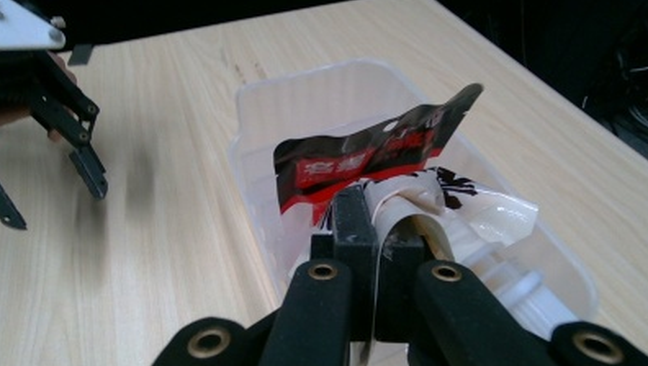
the bin at (252,107) depth estimate	28 cm
the red packet at (375,152) observed depth	19 cm
closest between point (148,118) and point (558,188)	Point (558,188)
d(the red packet at (375,152), the bin at (252,107))	13 cm
